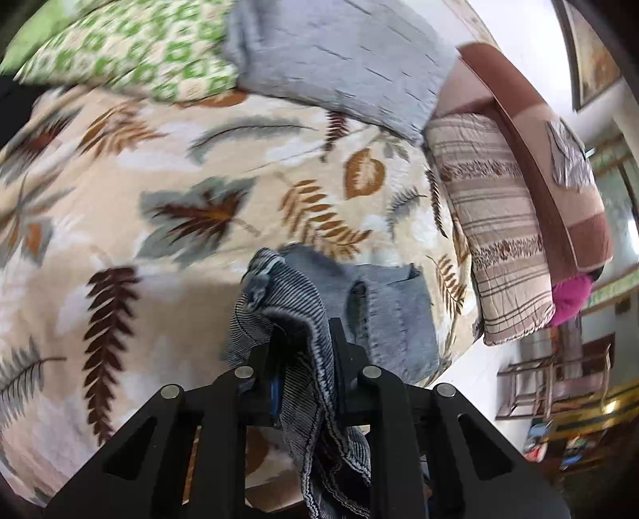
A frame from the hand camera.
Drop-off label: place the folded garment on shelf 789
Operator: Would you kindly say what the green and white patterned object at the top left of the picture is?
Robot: A pillow
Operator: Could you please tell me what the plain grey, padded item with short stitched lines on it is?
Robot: A pillow
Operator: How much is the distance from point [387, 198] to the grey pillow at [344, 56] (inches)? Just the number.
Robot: 12.8
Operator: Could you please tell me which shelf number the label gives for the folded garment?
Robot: The label gives shelf 789 for the folded garment.
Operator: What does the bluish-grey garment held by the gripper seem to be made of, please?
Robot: Denim
